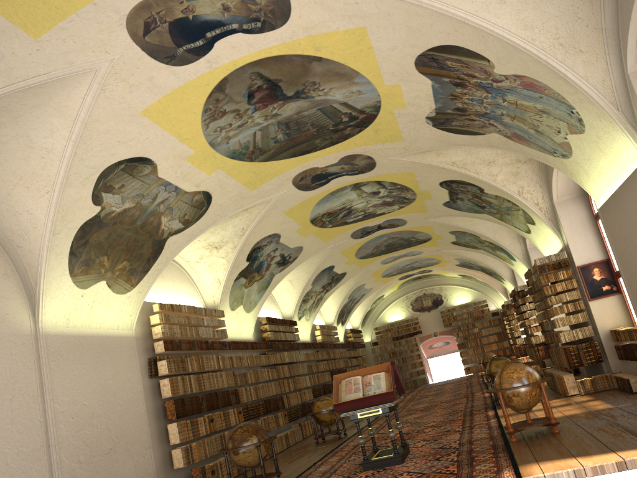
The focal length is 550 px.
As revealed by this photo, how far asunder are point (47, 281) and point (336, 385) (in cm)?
613

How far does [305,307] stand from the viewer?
26.9 m

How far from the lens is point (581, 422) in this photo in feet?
35.4

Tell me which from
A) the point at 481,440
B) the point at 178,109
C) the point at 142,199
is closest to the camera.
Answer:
the point at 178,109

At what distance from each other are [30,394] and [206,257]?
7.80 meters

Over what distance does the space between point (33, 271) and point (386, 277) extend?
26.9 meters

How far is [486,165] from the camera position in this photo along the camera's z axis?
15469mm

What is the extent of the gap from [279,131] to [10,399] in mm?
7535

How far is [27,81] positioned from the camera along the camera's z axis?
7.99 metres

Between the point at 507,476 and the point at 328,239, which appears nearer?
the point at 507,476

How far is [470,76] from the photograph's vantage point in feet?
32.7

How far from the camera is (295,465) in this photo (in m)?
14.3

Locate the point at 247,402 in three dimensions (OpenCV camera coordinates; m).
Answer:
(-2.45, 5.28, 19.13)

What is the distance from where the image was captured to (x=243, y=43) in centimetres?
913

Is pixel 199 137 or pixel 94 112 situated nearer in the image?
pixel 94 112

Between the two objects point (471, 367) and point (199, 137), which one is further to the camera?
point (471, 367)

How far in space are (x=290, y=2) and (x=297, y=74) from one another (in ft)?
7.02

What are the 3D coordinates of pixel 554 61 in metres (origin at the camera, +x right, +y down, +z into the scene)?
(3.61, -2.87, 8.43)

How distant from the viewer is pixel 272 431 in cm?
2078

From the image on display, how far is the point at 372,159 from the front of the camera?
15.2 meters

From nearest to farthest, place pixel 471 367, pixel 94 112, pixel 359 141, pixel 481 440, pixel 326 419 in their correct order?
1. pixel 94 112
2. pixel 481 440
3. pixel 359 141
4. pixel 326 419
5. pixel 471 367

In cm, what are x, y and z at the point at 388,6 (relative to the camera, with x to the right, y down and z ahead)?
(106, -368, 835)

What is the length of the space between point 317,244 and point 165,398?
945 cm
